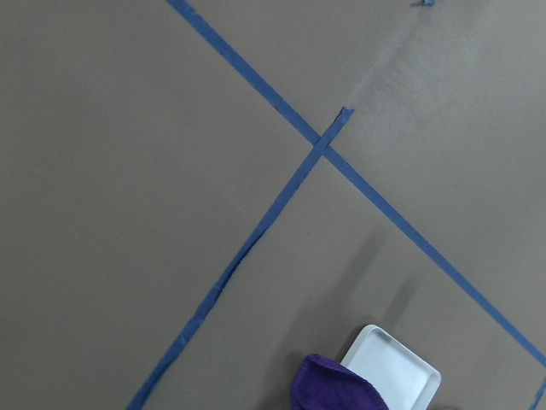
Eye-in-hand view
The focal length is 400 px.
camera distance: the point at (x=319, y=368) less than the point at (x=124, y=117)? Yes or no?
No.
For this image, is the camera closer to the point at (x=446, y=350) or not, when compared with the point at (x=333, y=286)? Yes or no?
No.
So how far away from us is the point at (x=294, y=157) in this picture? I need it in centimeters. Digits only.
31
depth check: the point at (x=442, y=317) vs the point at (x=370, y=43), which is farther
point at (x=442, y=317)
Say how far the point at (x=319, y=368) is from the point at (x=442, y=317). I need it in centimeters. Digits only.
14
